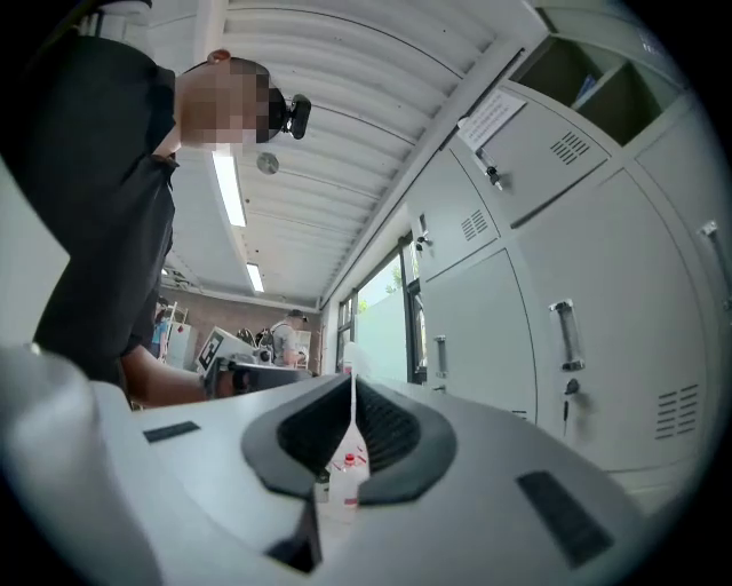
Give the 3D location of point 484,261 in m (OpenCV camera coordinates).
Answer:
(0.292, -0.072, 0.348)

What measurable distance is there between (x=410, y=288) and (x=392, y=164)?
1309 mm

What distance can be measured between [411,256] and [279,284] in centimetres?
324.7

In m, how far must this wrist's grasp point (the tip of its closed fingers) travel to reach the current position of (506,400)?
0.351

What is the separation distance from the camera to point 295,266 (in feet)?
10.771

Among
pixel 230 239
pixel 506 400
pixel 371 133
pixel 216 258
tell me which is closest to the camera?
pixel 506 400

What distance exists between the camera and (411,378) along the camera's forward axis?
1.459 meters

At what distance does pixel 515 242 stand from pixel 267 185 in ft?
7.450

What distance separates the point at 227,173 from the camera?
1.134 m

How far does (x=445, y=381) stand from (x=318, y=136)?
1.968m

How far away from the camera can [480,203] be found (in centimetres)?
36.3

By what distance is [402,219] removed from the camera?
5.930ft

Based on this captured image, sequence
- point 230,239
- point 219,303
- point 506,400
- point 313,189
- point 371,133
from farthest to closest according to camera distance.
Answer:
point 219,303 → point 230,239 → point 313,189 → point 371,133 → point 506,400

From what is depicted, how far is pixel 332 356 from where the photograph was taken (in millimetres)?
3801

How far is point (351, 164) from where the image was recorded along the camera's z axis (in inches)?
60.10

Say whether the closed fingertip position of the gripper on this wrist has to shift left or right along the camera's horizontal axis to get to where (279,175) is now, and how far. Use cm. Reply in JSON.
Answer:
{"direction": "left", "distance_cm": 85.4}

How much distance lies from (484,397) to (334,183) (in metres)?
2.095

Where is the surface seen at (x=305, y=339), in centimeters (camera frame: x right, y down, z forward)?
(-138.8, 122.8, 437.3)

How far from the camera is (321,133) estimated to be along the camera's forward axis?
122.7cm

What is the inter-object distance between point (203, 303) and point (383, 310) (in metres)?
4.860

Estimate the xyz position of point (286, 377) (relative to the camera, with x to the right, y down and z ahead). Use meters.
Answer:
(-0.072, 0.084, 0.155)

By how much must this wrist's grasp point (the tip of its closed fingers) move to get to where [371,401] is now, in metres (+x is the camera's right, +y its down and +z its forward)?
(0.014, 0.008, -0.018)

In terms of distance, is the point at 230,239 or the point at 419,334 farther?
the point at 230,239

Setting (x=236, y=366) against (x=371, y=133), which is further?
(x=371, y=133)

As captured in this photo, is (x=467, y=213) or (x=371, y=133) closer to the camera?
(x=467, y=213)

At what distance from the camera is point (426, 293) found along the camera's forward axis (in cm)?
53.3

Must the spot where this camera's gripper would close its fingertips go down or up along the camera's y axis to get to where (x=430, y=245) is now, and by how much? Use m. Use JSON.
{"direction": "up", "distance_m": 0.210}
